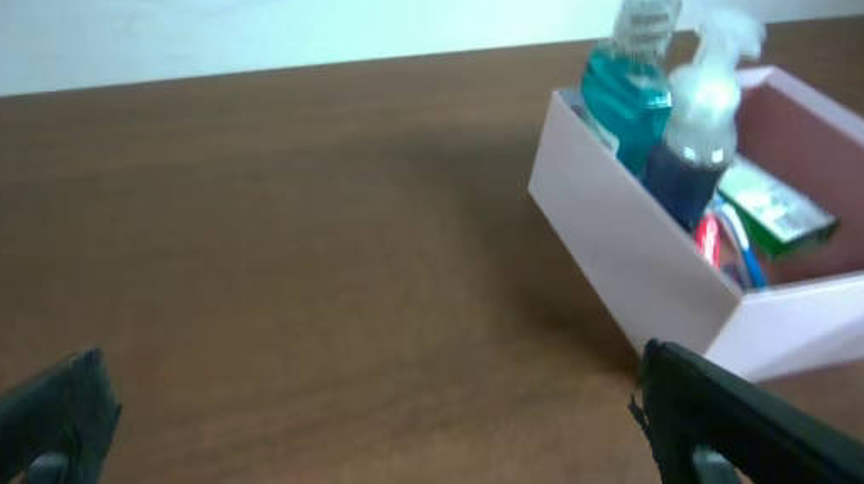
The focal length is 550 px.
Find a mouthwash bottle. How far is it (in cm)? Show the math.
Position in the image: (624, 83)
Endpoints: (585, 75), (666, 83)
Size in the image = √((666 − 585)² + (83 − 75)²) = 81 px
Actual size ≈ 4.6 cm
Distance from the camera = focal length × actual size / size in the image = 550 × 4.6 / 81 = 31.2 cm
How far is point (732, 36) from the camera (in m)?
0.304
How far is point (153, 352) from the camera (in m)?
0.325
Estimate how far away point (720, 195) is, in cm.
41.5
